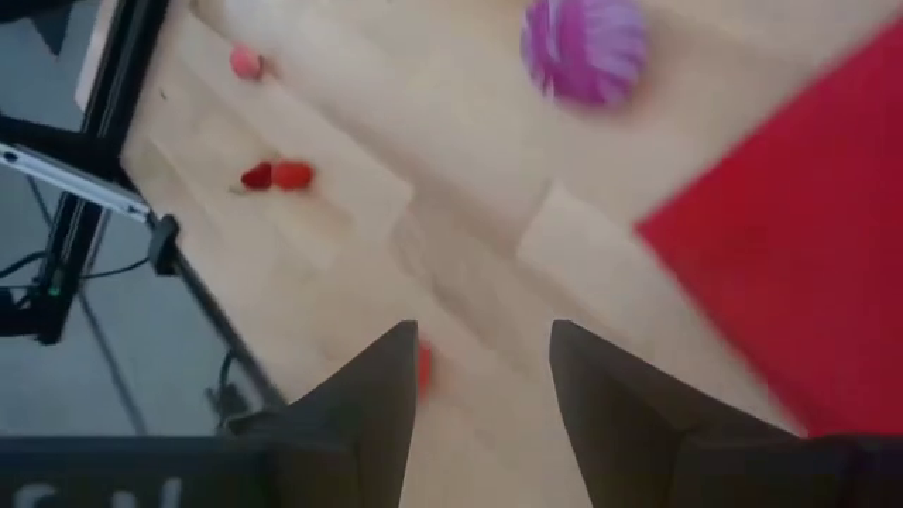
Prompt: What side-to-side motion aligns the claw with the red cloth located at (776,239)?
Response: Right 4.3 inches.

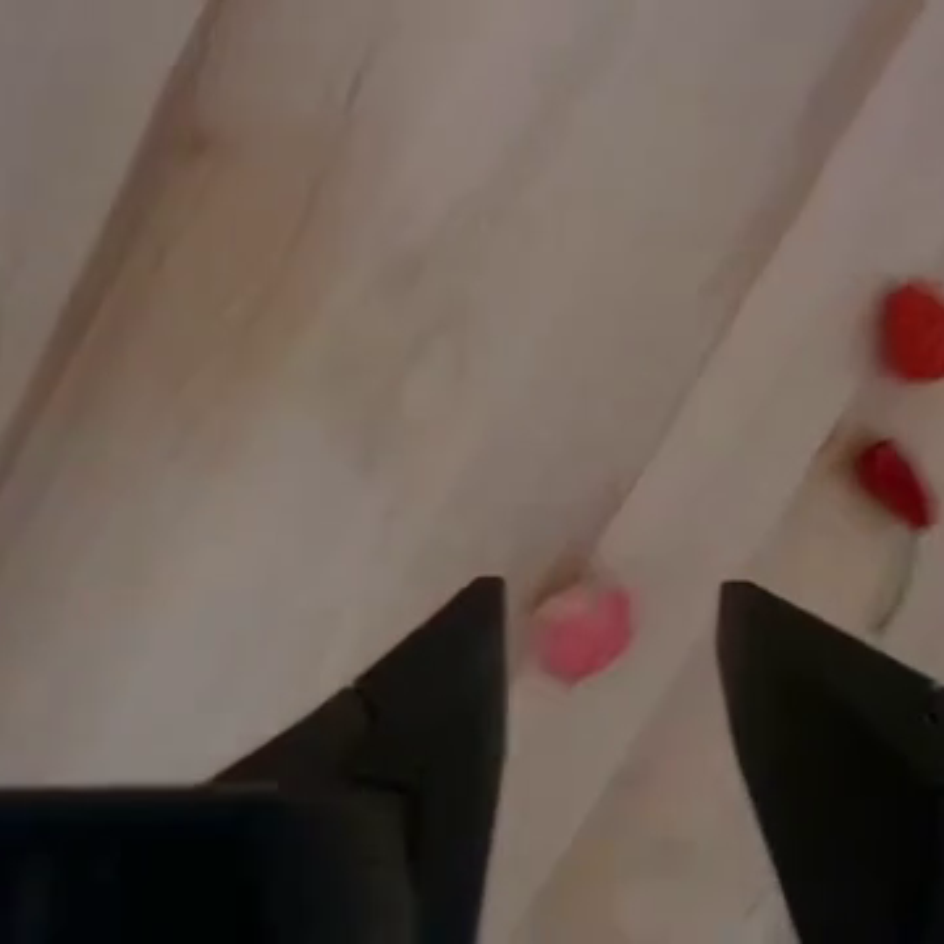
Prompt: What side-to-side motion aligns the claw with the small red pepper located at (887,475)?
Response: Right 3.5 inches.

